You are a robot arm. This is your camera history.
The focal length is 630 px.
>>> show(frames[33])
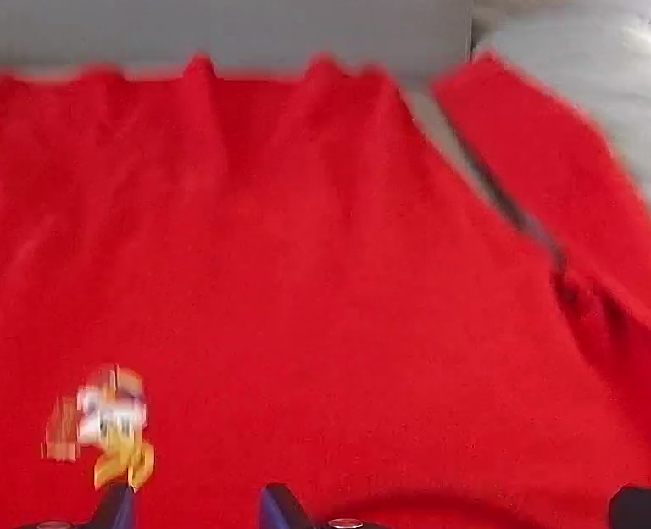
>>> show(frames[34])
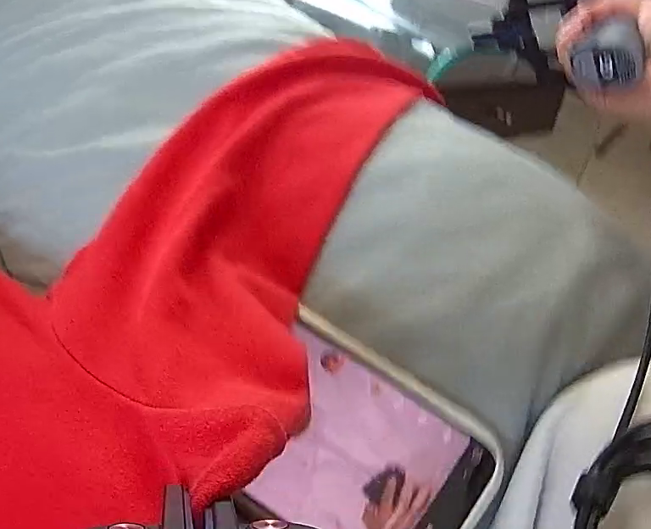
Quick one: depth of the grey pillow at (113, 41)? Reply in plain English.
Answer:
Around 0.422 m.
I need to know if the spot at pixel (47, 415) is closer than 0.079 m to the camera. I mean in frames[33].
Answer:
No.
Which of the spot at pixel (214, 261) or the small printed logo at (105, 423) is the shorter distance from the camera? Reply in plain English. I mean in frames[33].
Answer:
The small printed logo at (105, 423) is closer.
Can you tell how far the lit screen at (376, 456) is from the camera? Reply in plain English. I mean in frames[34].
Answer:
0.239 m, roughly.
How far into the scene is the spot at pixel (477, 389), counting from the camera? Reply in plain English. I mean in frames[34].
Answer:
It's roughly 0.257 m from the lens.
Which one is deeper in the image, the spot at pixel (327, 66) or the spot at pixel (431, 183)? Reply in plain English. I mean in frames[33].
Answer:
My answer is the spot at pixel (327, 66).
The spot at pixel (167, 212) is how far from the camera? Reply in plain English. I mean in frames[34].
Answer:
Approximately 0.300 m.
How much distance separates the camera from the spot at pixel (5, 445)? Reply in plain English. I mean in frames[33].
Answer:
0.179 m or so.
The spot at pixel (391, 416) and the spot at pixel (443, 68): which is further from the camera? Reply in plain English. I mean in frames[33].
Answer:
The spot at pixel (443, 68) is further away.
